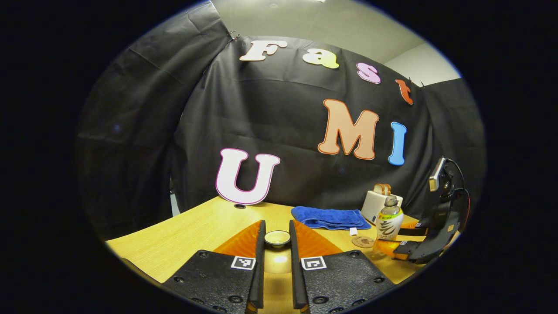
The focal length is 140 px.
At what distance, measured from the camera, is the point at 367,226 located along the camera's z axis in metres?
0.426

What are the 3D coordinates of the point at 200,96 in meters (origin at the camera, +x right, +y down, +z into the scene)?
(-0.377, -0.348, 0.535)

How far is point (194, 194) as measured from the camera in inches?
22.34

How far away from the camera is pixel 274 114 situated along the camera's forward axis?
66.0 centimetres

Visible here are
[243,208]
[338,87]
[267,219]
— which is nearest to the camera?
[267,219]

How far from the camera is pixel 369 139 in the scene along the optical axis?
0.608 metres

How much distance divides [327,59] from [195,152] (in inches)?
40.08

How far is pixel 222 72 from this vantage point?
2.017ft

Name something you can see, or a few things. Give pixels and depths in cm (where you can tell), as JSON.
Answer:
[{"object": "wooden table", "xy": [196, 235], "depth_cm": 25.4}, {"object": "bottle", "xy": [389, 222]}, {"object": "round brown coaster", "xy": [363, 241], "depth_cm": 31.4}, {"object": "folded blue towel", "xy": [329, 218], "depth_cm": 48.0}, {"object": "teacup lid", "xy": [277, 238]}]

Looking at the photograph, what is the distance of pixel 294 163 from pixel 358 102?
54.0cm

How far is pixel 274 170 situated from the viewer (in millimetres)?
664

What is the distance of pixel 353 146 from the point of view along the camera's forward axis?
0.617 m

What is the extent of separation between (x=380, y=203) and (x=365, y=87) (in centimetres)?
75.5

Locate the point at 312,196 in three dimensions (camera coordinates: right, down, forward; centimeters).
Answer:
(16.8, 21.0, 66.2)

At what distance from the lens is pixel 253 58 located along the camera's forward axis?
26.38 inches

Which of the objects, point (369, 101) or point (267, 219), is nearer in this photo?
point (267, 219)

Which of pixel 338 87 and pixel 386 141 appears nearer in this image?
pixel 386 141

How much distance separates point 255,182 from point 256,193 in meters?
0.079
